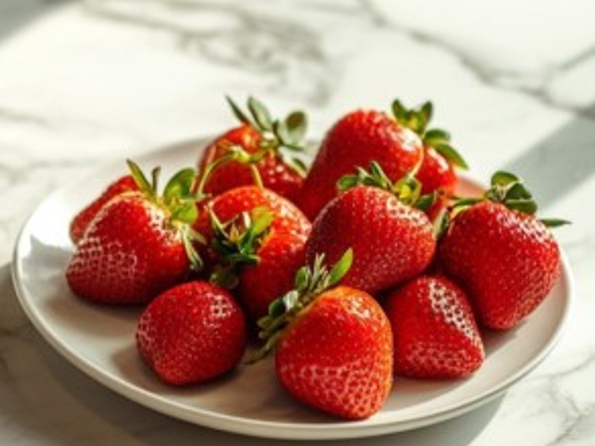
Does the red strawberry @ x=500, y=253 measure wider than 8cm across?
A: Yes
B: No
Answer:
B
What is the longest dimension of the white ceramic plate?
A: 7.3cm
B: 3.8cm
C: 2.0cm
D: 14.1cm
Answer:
D
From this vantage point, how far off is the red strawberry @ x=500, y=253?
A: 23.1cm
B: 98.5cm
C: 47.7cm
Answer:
B
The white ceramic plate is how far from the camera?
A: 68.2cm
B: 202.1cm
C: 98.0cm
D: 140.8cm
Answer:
C
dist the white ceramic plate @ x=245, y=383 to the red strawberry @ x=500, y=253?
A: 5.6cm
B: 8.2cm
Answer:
B
